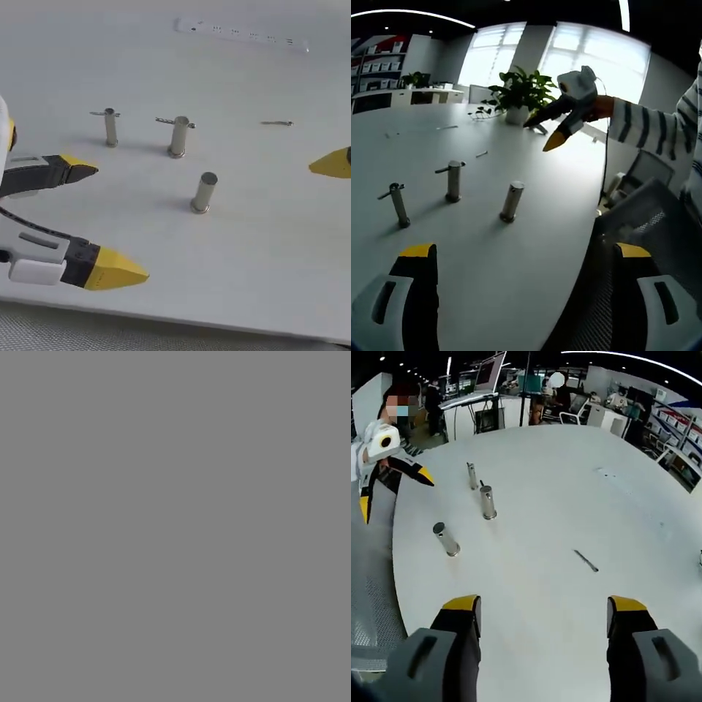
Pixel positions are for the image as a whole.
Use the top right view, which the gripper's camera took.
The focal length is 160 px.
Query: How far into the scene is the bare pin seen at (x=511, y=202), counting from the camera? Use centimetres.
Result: 21.5 centimetres
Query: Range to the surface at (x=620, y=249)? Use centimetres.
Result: 9.0 centimetres
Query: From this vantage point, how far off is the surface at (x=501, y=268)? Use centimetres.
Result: 16.2 centimetres
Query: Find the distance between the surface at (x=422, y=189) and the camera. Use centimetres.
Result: 22.4 centimetres
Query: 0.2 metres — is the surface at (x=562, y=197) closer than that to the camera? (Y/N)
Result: N
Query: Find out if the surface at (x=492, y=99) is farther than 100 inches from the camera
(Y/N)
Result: N
